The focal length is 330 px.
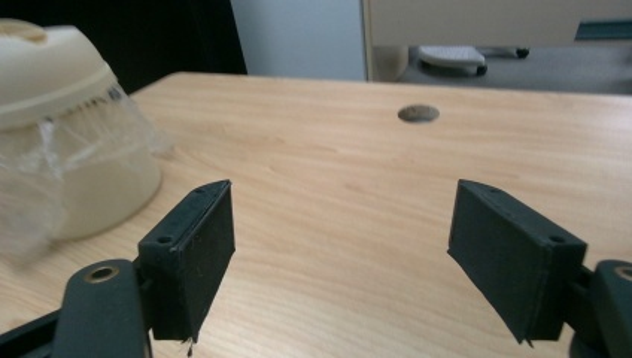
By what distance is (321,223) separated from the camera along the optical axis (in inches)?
10.83

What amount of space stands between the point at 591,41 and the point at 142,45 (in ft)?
5.845

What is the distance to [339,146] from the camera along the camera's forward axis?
36.5 cm

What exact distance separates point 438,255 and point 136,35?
1.641 m

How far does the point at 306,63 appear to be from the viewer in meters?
1.755

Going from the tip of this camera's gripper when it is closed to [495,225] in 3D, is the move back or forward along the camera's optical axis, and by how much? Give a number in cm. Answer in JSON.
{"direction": "back", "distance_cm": 3.4}

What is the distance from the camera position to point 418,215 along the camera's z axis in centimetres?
26.5

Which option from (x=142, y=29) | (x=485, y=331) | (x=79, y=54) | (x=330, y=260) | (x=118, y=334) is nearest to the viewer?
(x=118, y=334)

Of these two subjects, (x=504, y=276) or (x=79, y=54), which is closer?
(x=504, y=276)

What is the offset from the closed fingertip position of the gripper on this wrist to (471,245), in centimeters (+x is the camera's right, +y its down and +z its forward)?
(3.4, 1.2, -2.4)

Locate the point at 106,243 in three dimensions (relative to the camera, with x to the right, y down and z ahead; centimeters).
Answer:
(-19.5, 6.1, 30.0)

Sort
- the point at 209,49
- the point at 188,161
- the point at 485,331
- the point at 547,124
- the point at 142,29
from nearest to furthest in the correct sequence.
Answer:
the point at 485,331
the point at 547,124
the point at 188,161
the point at 142,29
the point at 209,49

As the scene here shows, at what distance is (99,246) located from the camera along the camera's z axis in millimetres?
299

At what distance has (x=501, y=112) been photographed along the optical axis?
1.209ft

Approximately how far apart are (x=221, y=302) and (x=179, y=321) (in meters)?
0.176

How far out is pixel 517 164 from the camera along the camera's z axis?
0.294 m

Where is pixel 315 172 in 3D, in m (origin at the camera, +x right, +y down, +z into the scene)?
(0.000, -0.006, 0.335)

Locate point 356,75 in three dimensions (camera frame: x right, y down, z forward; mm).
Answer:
(210, -522, 1639)

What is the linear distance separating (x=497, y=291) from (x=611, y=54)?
7.820ft

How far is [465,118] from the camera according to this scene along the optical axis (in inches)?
14.61

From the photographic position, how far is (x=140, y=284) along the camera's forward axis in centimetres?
6.6

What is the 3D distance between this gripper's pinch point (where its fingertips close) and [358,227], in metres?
0.158

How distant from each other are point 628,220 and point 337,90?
36.3 centimetres

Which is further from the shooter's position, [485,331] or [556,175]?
[556,175]

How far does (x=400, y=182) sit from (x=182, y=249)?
0.258m

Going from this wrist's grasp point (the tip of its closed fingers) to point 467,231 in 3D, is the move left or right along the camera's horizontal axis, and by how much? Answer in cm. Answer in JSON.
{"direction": "right", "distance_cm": 3.4}

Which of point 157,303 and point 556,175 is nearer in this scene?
point 157,303
